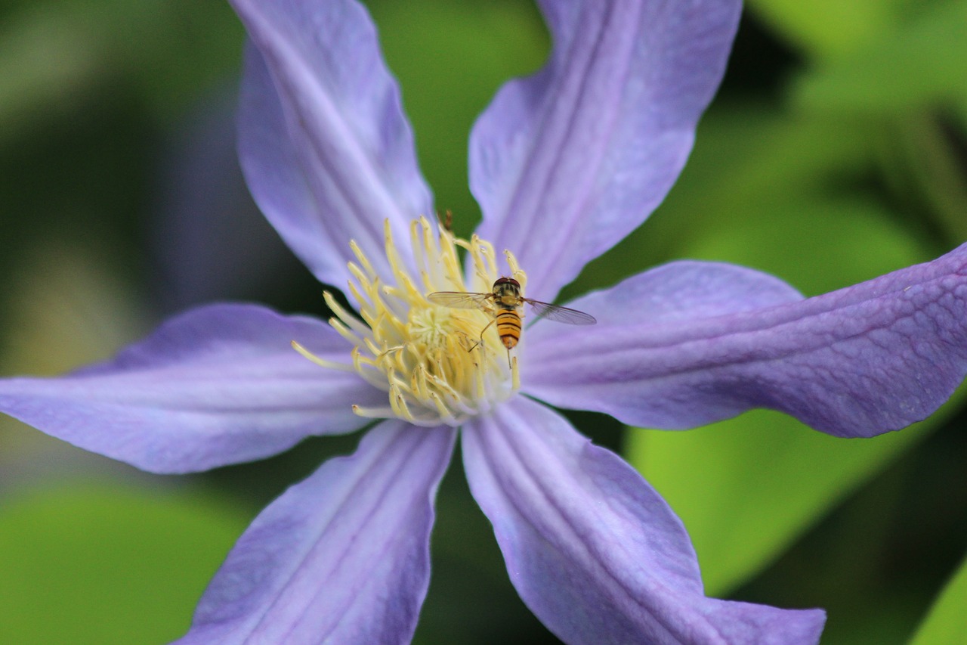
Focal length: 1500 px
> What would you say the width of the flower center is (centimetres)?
2.2 centimeters
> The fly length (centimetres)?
1.7 centimeters
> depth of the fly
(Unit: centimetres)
15.0 centimeters
